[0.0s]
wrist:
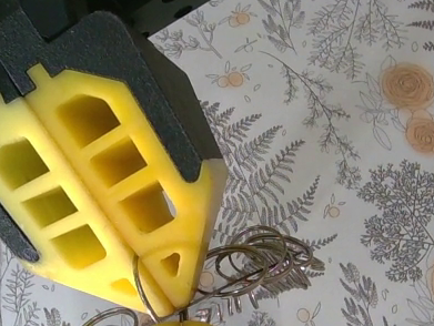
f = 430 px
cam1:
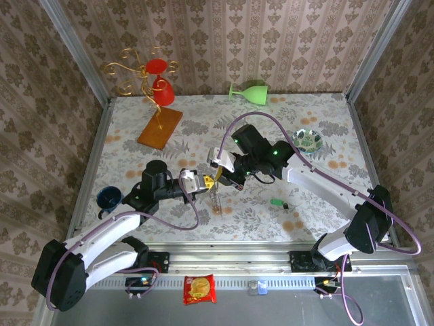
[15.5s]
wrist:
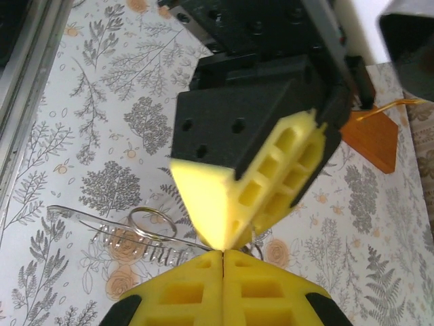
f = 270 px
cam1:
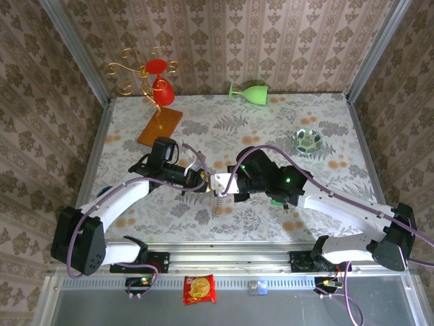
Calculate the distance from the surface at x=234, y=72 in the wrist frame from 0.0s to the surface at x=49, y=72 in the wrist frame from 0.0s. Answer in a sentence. The segment joining the surface at x=234, y=72 in the wrist frame from 0.0s and the surface at x=49, y=72 in the wrist frame from 0.0s has a length of 10.8 in.
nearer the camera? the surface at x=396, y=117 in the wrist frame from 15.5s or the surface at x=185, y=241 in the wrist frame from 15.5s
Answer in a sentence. Between the surface at x=185, y=241 in the wrist frame from 15.5s and the surface at x=396, y=117 in the wrist frame from 15.5s, the nearer to the camera turns out to be the surface at x=185, y=241 in the wrist frame from 15.5s.
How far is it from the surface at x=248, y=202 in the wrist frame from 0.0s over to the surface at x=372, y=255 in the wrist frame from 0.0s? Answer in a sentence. The surface at x=248, y=202 in the wrist frame from 0.0s and the surface at x=372, y=255 in the wrist frame from 0.0s are 3.5 in apart.
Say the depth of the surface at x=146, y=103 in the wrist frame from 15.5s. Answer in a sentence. Along the camera's viewing axis, the surface at x=146, y=103 in the wrist frame from 15.5s is 13.1 in out.
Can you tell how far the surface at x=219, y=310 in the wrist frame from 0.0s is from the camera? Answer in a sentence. The distance between the camera and the surface at x=219, y=310 in the wrist frame from 0.0s comes out to 11.2 in.
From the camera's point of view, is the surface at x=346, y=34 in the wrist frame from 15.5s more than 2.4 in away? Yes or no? Yes.
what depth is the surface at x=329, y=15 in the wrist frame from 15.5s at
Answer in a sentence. The distance between the camera and the surface at x=329, y=15 in the wrist frame from 15.5s comes out to 3.5 in.
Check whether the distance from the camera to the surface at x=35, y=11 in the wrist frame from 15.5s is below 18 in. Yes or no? Yes.
